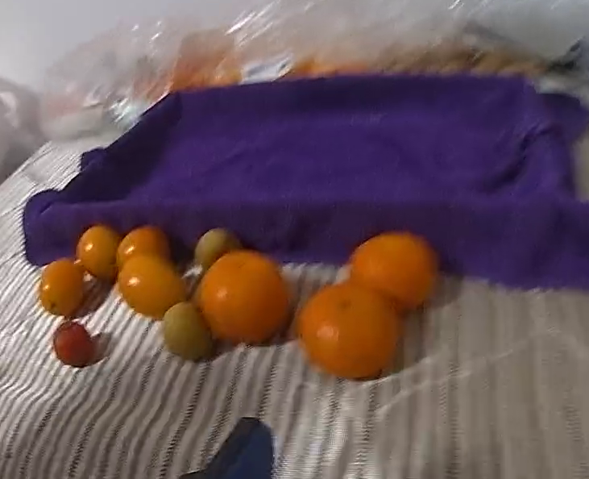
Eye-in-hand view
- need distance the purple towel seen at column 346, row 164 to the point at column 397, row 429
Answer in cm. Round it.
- Roughly 21 cm
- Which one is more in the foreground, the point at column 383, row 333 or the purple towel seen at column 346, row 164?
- The point at column 383, row 333
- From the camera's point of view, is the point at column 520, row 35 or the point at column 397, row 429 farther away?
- The point at column 520, row 35
